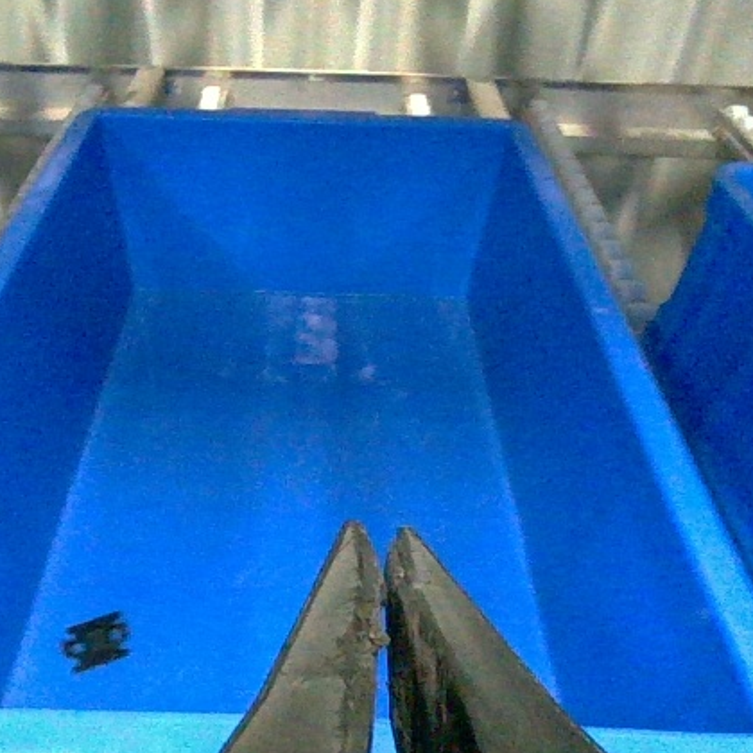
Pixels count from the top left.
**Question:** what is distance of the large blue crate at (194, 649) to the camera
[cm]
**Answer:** 40.6 cm

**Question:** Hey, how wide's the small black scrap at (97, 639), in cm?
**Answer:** 2.7 cm

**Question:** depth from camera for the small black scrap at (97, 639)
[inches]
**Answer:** 16.0 in

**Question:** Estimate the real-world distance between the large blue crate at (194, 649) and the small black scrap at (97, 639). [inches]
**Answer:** 2.2 in

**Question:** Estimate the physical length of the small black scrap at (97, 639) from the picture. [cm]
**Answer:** 3.8 cm

